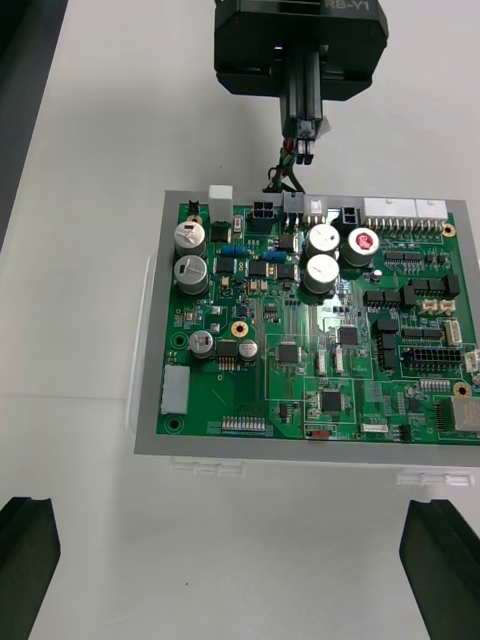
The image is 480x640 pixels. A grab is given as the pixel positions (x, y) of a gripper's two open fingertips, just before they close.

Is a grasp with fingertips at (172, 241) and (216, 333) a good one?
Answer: No

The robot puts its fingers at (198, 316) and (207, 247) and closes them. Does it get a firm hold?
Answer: No

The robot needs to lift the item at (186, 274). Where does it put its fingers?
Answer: [[153, 273], [233, 287]]

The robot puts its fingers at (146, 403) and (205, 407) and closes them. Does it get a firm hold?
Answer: Yes

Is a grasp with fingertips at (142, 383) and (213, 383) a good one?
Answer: Yes

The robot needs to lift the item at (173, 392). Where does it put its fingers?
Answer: [[144, 390], [210, 390]]

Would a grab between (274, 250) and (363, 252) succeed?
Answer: No

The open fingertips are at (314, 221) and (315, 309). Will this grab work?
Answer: Yes

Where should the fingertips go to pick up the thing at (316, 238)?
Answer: [[312, 311], [323, 219]]

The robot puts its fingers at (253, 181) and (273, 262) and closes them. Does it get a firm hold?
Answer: Yes

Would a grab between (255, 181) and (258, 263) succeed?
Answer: Yes

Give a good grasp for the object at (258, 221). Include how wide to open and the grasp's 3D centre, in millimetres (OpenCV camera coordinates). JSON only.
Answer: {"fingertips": [[251, 181], [275, 262]], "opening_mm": 59, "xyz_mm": [17, -61, 237]}

